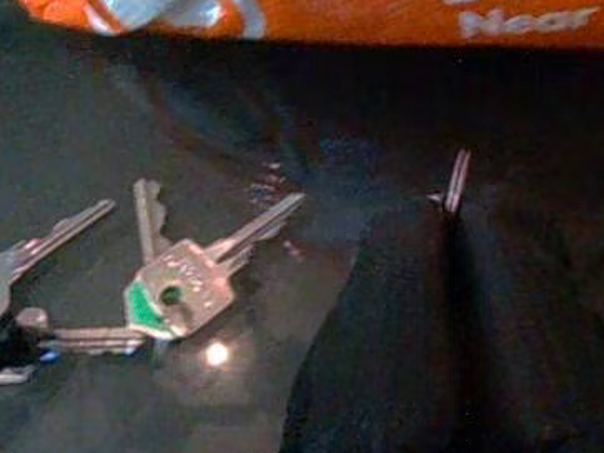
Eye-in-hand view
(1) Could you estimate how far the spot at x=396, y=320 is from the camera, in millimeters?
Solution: approximately 69 millimeters
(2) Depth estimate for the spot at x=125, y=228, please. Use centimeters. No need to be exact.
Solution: approximately 20 centimeters
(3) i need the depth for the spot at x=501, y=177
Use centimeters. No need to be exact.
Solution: approximately 19 centimeters
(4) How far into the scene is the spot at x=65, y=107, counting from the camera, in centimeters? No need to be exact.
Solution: approximately 22 centimeters
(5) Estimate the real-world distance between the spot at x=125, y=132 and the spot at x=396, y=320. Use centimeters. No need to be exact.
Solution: approximately 16 centimeters
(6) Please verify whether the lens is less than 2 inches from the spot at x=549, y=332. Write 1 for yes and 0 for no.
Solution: 0
